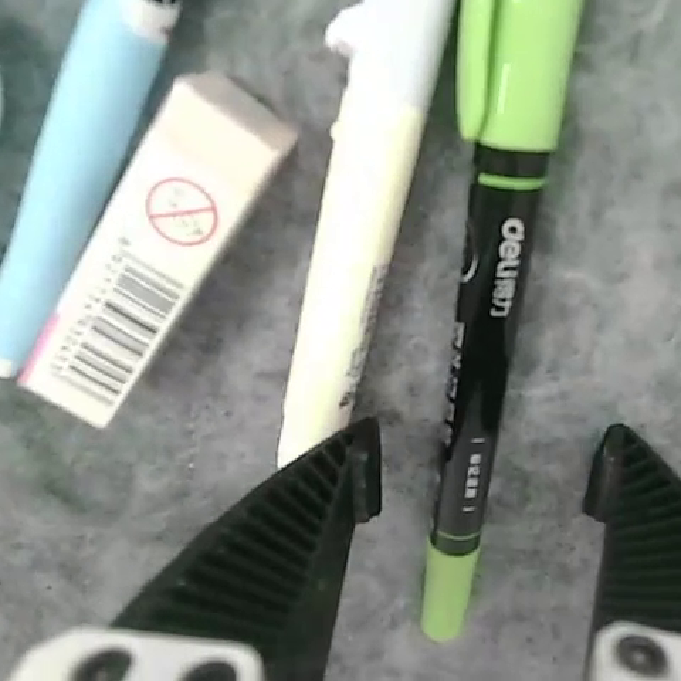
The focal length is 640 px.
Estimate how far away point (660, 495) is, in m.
0.10
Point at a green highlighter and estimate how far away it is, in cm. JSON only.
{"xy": [483, 355], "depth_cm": 10.6}
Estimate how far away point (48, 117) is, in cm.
9.5
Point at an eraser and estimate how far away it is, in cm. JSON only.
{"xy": [146, 270], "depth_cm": 9.6}
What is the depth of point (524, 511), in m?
0.13
